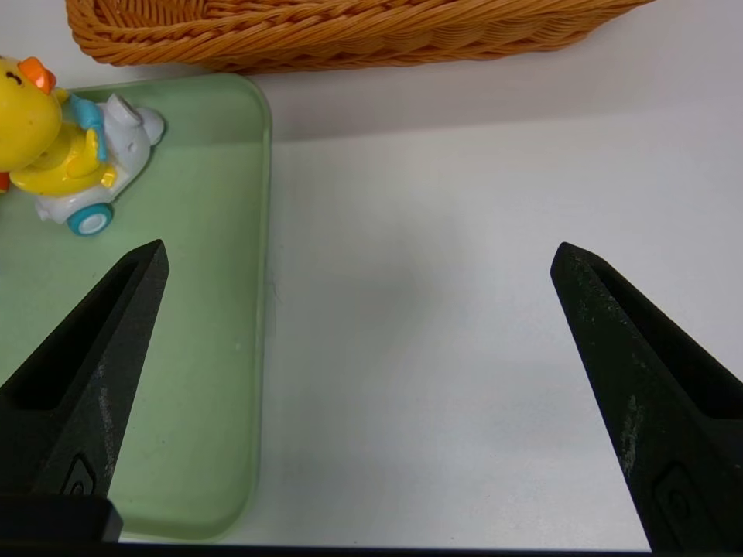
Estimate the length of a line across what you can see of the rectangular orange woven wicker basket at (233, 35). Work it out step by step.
True size ≈ 24.9 cm
Opposite edges: (73, 36), (585, 36)
Size in pixels = 585 − 73 = 512 px
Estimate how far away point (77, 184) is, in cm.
27.8
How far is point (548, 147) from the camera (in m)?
0.272
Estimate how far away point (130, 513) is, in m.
0.277
